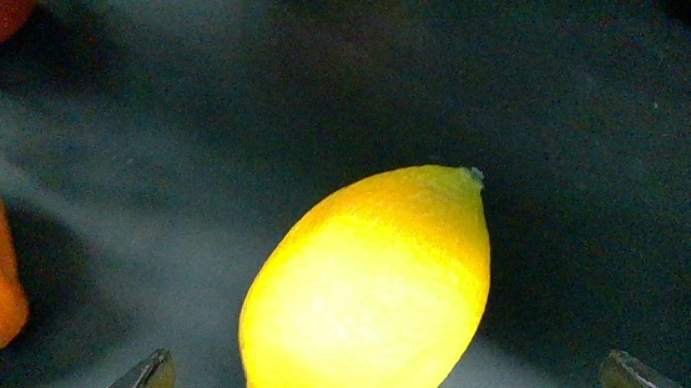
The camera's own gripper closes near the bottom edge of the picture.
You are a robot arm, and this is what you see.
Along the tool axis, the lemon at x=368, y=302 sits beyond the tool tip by 1 inch.
